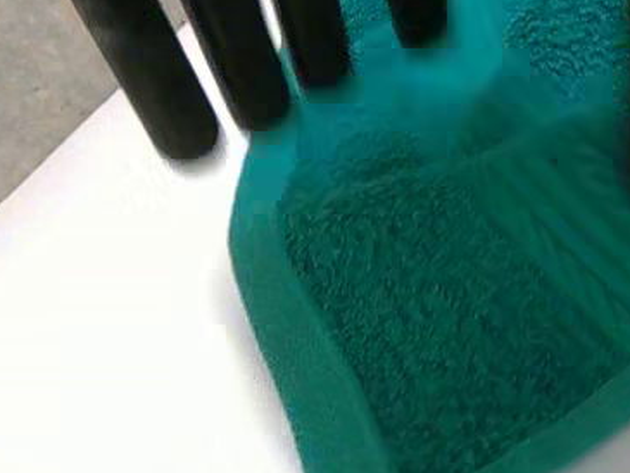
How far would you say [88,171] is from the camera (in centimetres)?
44.3

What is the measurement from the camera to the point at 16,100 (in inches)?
20.94

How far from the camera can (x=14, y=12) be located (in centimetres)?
51.3

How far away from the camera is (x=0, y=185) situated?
0.546m
